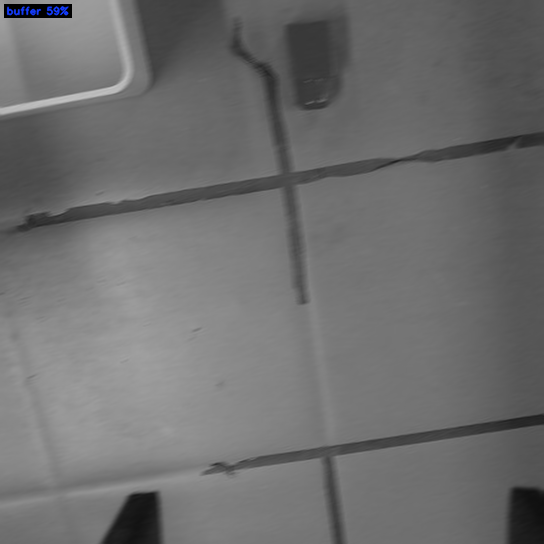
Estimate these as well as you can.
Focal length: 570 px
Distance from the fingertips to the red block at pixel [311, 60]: 33.0 cm.
